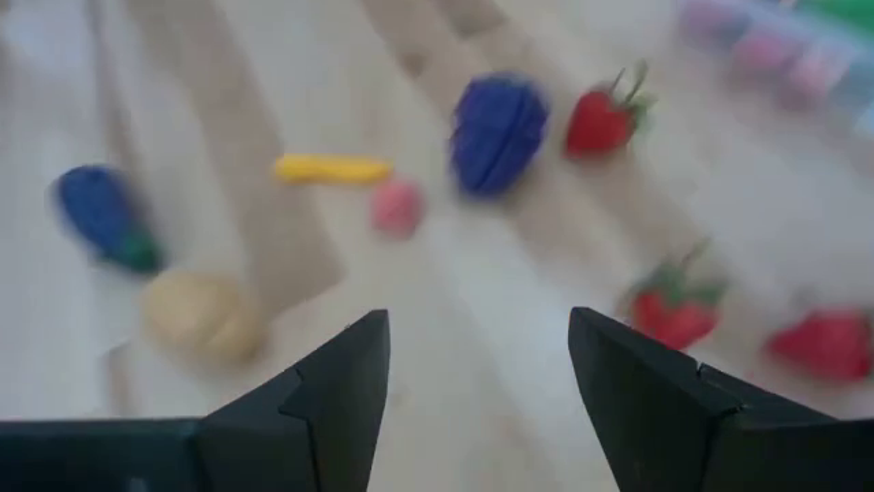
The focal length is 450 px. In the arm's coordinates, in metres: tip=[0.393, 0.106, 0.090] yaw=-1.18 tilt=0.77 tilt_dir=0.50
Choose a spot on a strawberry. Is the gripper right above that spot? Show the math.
Strawberry: at (824, 343)
Spot straight below the gripper: (485, 378)
Gap right in the image ≈ 0.138 m
Gap up in the image ≈ 0.009 m
Image right, in the arm's axes = (cos(yaw), sin(yaw)) = (cos(-1.18), sin(-1.18)) = (0.381, -0.925)
Image up, in the arm's axes = (-sin(yaw), cos(yaw)) = (0.925, 0.381)
Move = gap right × image right + gap up × image up = 0.138 × (0.381, -0.925) + 0.009 × (0.925, 0.381) = (0.061, -0.124) m
New position = tip + move = (0.393, 0.106) + (0.061, -0.124) = (0.454, -0.018) m
Distance to move = √(0.061² + (-0.124)²) = 0.138 m
Lined up (within 0.02 m)? 0.138 ≥ 0.02, so no
